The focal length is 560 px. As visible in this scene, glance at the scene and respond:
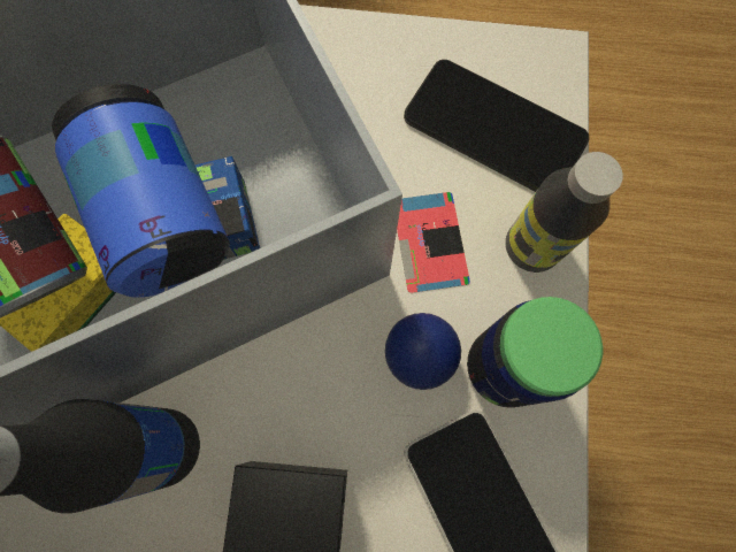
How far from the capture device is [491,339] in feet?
1.21

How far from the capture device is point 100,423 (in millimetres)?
299

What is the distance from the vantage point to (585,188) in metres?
0.35

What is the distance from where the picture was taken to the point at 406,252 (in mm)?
485

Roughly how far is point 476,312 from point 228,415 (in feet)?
0.72

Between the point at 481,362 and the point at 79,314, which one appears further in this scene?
the point at 79,314

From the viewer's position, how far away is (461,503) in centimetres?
42.4

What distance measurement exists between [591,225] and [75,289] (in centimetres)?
38.4

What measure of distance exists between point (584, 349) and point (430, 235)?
7.27 inches

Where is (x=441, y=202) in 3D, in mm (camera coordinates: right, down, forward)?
(64, -64, 497)

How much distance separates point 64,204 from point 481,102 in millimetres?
382

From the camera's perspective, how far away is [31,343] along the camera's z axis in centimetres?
42.2

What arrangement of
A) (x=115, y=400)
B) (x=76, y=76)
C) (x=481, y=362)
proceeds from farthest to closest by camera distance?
(x=76, y=76) > (x=115, y=400) > (x=481, y=362)

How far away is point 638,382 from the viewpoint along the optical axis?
1227 millimetres

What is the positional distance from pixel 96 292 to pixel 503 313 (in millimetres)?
330

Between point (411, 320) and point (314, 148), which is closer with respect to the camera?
point (411, 320)

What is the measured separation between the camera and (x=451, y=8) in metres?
1.48

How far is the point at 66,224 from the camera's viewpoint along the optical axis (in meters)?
0.45

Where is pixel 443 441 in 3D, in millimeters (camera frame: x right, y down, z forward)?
(58, 128, 436)

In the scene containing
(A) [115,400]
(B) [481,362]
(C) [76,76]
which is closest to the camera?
(B) [481,362]

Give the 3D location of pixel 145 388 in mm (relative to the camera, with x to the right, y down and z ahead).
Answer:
(-176, 89, 445)

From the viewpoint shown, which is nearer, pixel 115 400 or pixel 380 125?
pixel 115 400

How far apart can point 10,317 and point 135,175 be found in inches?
6.75
